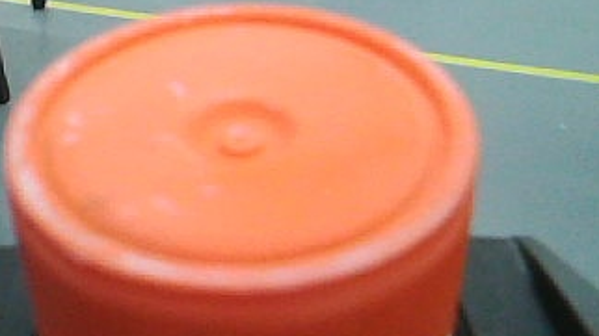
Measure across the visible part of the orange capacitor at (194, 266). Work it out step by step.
Physical span: about 3.8 cm
Edge pixels: (23, 266), (464, 266)
Span in pixels = 464 - 23 = 441 px
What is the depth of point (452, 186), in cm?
7.6
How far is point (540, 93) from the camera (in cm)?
257.0
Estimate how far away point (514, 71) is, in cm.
270.2
